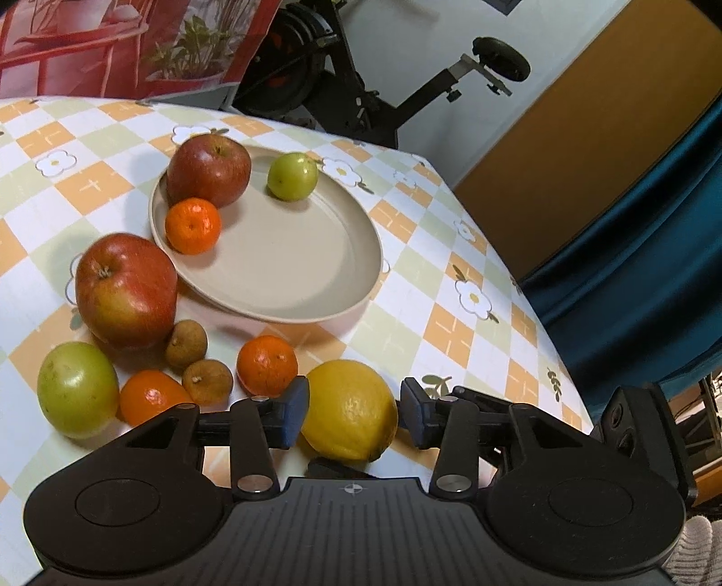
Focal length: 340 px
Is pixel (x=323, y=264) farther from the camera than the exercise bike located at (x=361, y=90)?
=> No
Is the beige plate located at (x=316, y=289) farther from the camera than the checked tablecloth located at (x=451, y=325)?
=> No
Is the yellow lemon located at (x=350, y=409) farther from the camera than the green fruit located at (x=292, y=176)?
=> No
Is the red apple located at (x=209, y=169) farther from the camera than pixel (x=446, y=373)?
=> No
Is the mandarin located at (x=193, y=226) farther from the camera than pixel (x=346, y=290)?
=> No
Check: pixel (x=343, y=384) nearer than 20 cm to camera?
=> Yes
